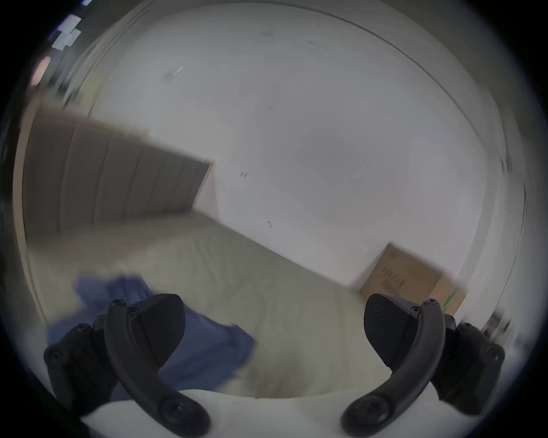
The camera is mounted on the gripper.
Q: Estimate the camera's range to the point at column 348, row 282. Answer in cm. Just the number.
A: 117.2
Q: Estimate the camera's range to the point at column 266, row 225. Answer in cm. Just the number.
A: 115.4
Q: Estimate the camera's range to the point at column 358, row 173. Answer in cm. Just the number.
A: 105.4
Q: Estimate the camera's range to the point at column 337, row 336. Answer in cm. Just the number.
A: 53.3
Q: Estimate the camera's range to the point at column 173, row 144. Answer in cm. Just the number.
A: 111.2
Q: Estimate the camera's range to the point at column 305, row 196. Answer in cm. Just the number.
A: 110.8
